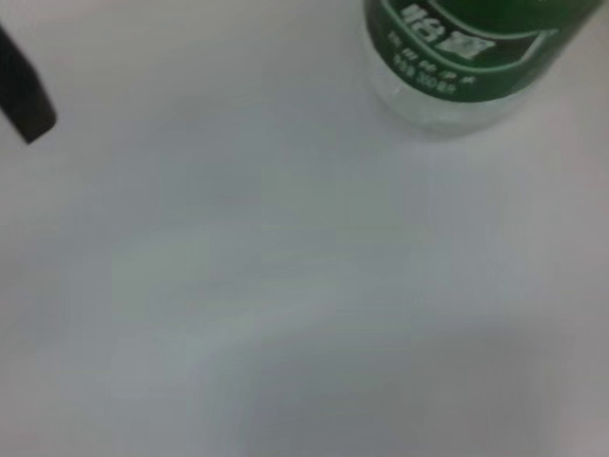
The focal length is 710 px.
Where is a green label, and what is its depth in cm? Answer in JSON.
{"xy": [454, 59], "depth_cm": 17.8}
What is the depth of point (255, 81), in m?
0.234
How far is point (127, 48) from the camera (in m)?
0.236
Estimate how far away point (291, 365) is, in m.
0.218
